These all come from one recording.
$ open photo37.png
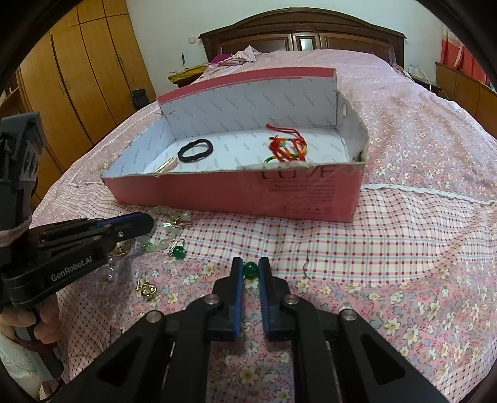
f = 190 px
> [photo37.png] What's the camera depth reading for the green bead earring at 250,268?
11.9 centimetres.
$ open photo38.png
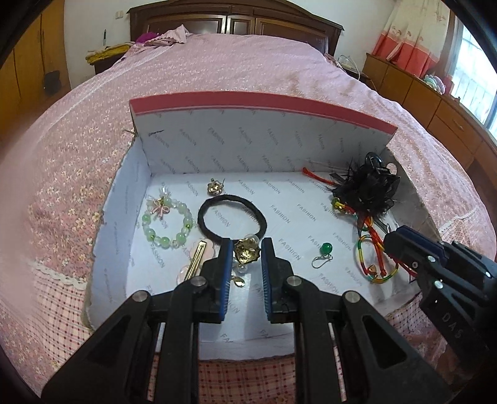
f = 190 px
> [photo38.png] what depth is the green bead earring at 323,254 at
14.5 centimetres.
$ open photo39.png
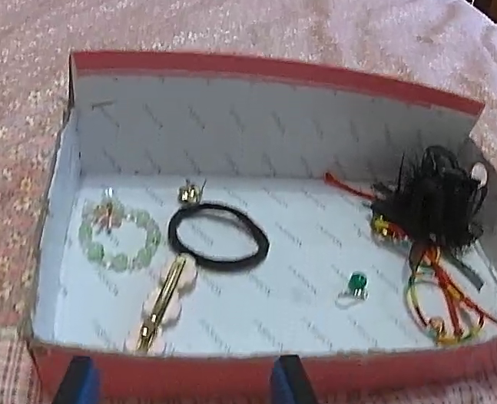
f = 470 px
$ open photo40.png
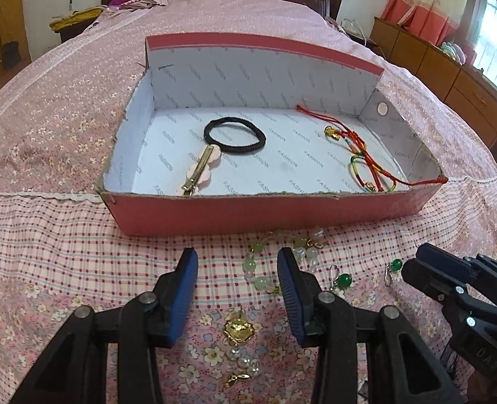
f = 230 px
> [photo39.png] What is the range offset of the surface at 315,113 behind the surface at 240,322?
6.9 centimetres.
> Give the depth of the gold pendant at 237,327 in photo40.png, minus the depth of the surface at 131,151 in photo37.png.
-11.1 centimetres.
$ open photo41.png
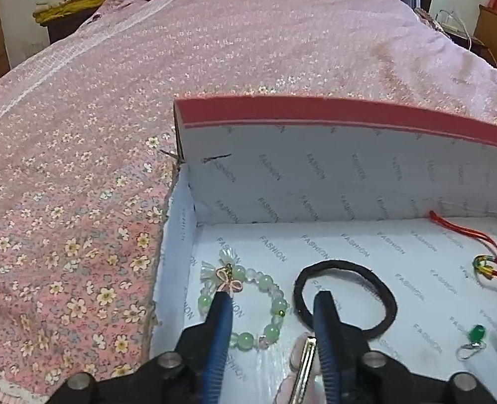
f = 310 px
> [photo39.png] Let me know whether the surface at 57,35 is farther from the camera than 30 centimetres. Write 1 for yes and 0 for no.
1
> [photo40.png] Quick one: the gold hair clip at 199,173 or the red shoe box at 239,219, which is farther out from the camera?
The gold hair clip.
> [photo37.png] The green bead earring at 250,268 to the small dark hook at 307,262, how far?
3.7 centimetres.
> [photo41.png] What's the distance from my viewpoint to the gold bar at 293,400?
11.0 centimetres.
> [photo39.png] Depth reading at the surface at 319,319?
23.9 centimetres.
